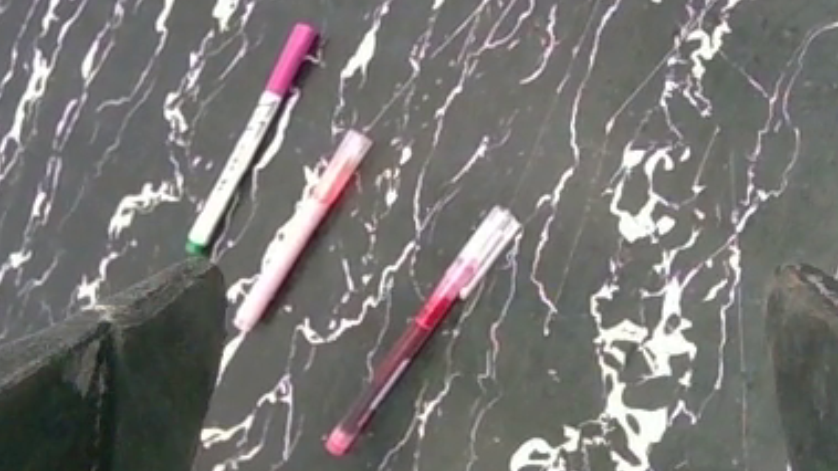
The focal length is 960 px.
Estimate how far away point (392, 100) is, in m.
0.494
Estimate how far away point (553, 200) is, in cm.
43.2
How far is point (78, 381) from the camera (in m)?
0.101
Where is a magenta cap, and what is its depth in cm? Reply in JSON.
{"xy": [301, 38], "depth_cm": 52.6}
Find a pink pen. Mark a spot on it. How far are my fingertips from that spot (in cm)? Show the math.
Where the fingertips would meet: pixel (490, 282), depth ≈ 14.9 cm
Pink pen: pixel (496, 231), depth ≈ 43.7 cm
Ahead = object depth − fingertip depth = 43.7 − 14.9 = 28.8 cm
Right of the fingertips ≈ -1.2 cm
Down from the fingertips ≈ 1.1 cm
Distance = √(ahead² + right² + down²) = √(28.8² + (-1.2)² + 1.1²) = 28.8 cm
